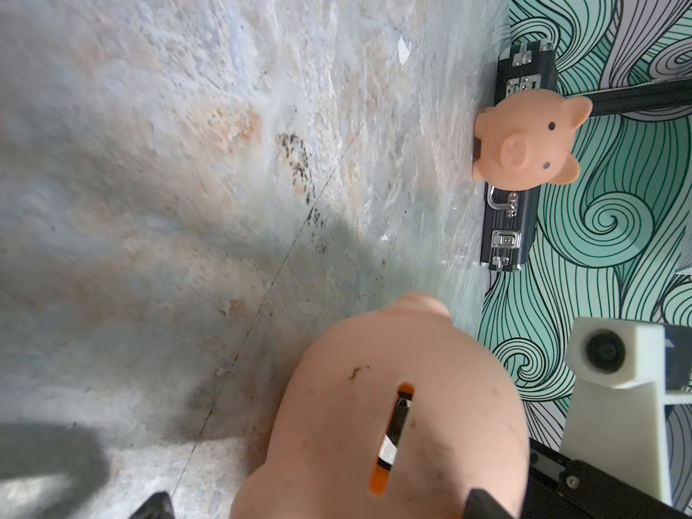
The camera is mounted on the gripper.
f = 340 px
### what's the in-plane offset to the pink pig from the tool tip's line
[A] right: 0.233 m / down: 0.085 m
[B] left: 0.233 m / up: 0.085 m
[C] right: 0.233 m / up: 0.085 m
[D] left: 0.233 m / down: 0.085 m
C

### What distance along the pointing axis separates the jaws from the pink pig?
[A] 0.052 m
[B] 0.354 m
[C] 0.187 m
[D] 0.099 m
B

